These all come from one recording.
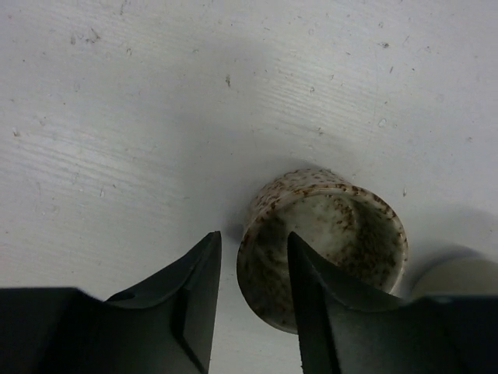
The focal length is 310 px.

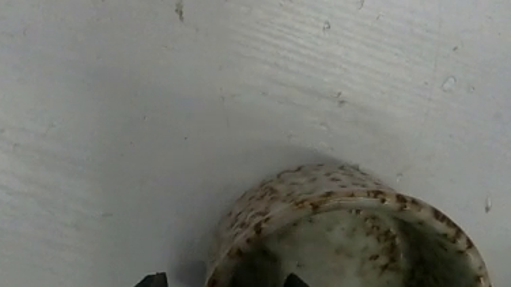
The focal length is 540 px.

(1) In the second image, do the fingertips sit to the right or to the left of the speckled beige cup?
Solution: Left.
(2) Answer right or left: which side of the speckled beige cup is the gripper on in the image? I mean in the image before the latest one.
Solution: Left.
